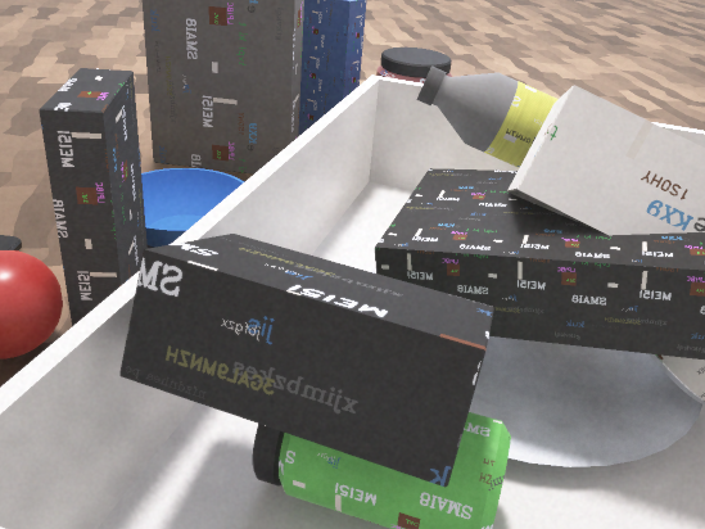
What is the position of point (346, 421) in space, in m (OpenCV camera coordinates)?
(-0.003, 0.066, 0.289)

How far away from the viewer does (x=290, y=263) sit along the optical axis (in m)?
0.349

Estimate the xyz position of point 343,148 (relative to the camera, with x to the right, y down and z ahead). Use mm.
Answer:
(-9, -110, 644)

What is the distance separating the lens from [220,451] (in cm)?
41.5

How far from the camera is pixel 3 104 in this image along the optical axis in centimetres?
89.9

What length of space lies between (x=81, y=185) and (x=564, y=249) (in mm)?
303

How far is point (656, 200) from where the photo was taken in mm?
403

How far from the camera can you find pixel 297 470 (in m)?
0.353

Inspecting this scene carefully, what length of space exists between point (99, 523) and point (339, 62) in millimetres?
560

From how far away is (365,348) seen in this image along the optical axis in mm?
284

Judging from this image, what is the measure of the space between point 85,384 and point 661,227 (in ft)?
1.073

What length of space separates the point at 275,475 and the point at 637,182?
266mm

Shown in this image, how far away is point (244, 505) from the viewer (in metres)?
0.383

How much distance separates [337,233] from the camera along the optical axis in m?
0.663

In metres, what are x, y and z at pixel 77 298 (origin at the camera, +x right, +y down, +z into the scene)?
(-0.194, 0.024, 0.483)

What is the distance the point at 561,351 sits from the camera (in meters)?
0.522
